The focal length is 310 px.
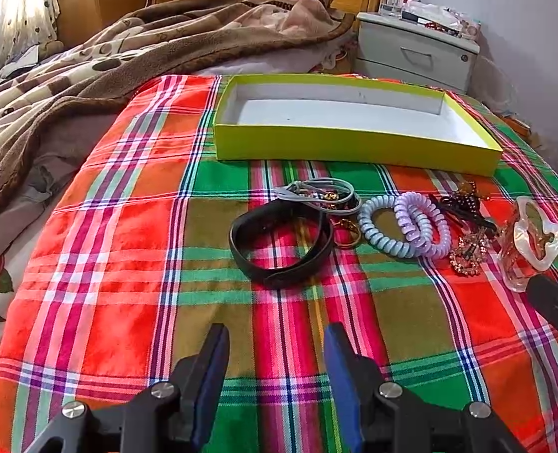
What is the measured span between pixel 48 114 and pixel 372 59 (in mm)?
921

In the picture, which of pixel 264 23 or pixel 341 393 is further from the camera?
pixel 264 23

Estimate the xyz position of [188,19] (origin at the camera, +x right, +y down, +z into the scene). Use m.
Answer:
(-0.383, -0.906, 1.068)

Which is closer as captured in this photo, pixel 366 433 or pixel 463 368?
pixel 366 433

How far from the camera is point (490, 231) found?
0.631 feet

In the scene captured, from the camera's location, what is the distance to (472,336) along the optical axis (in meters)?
0.14

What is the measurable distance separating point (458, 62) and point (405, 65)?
17.7 cm

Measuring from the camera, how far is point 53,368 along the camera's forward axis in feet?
0.39

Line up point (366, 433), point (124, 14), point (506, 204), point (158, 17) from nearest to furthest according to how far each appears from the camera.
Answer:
point (366, 433) → point (506, 204) → point (158, 17) → point (124, 14)

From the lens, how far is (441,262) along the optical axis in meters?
0.18

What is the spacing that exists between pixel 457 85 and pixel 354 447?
40.83 inches

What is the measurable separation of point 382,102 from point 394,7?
727 millimetres

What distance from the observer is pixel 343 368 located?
8.8 cm

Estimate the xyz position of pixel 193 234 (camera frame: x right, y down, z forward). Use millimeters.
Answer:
(-54, 5, 191)

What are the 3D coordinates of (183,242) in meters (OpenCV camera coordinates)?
(-0.060, 0.010, 0.187)

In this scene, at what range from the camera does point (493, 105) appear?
95.3 cm

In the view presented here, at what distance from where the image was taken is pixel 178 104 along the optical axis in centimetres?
33.5

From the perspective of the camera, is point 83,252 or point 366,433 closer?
point 366,433

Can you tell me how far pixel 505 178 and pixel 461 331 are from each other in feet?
0.72

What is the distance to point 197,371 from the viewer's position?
0.278 ft

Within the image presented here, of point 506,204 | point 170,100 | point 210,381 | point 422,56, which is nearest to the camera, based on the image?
point 210,381

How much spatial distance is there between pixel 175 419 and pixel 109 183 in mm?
222

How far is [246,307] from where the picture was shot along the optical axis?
159 millimetres
